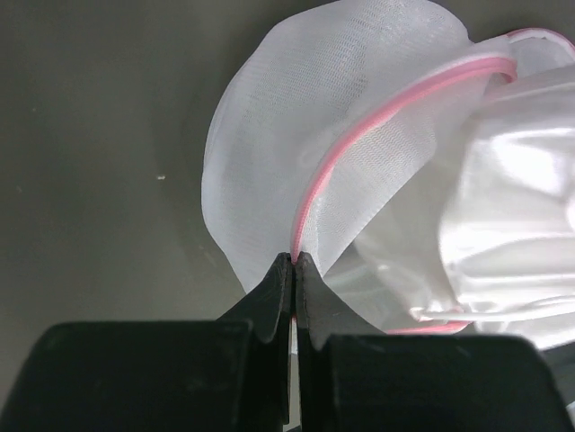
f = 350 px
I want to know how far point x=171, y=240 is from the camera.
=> The distance from the camera to point x=171, y=240 is 20.9 cm.
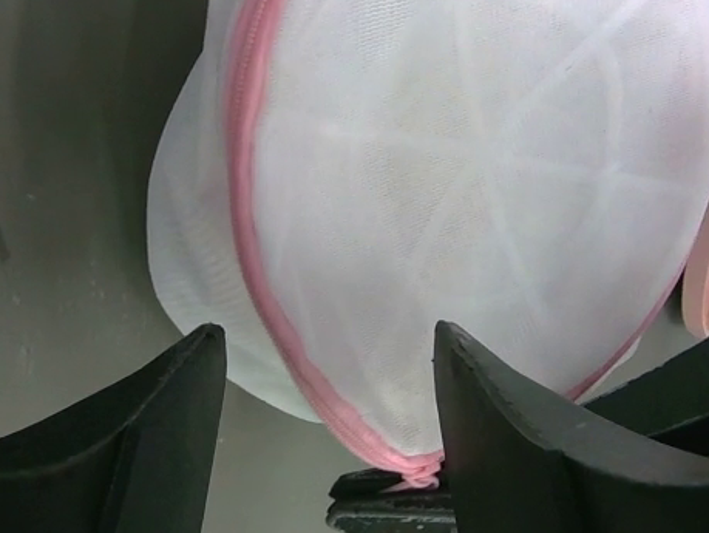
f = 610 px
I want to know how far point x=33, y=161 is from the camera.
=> The distance from the camera to point x=33, y=161 is 14.9 cm.
